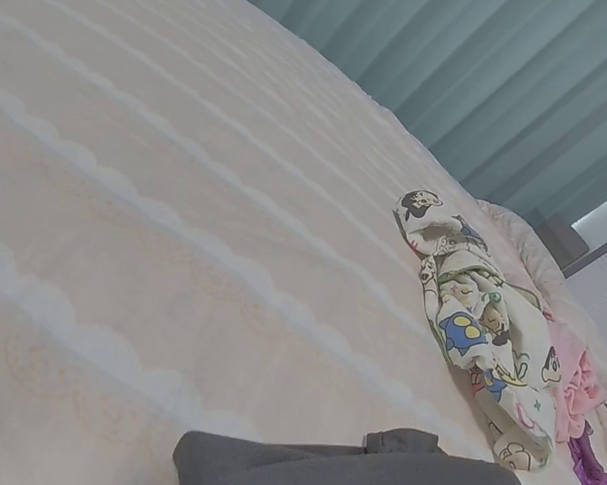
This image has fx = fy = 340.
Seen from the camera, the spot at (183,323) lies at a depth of 133 mm.
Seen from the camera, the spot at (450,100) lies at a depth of 1347 mm.
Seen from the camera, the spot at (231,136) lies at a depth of 275 mm.
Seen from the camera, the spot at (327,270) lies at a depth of 229 mm.
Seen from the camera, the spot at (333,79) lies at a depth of 829 mm.
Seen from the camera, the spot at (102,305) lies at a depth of 116 mm.
